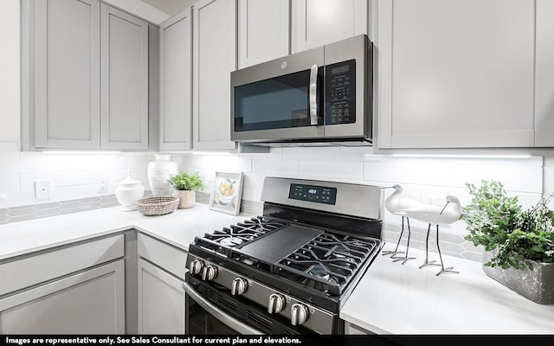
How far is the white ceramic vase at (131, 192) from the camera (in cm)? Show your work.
Edge pixels: (139, 180), (122, 210)
Actual span ≈ 26.4 cm
Apparent span = sqrt((139 - 122)^2 + (210 - 180)^2) = 34 px
Focal length ≈ 260 px
Depth = focal length * actual span / apparent span = 260 * 26.4 / 34 = 201.9 cm
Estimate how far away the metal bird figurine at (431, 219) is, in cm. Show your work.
Edge pixels: (448, 195), (448, 273)
Actual span ≈ 31.3 cm
Apparent span = 273 - 195 = 78 px
Depth = focal length * actual span / apparent span = 260 * 31.3 / 78 = 104.3 cm
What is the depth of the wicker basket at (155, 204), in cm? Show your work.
Edge pixels: (136, 206), (178, 204)
Actual span ≈ 31.1 cm
Apparent span = sqrt((178 - 136)^2 + (206 - 204)^2) = 42 px
Depth = focal length * actual span / apparent span = 260 * 31.1 / 42 = 192.5 cm
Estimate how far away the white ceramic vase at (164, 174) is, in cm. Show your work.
Edge pixels: (162, 154), (162, 196)
Actual span ≈ 35.5 cm
Apparent span = 196 - 154 = 42 px
Depth = focal length * actual span / apparent span = 260 * 35.5 / 42 = 219.8 cm
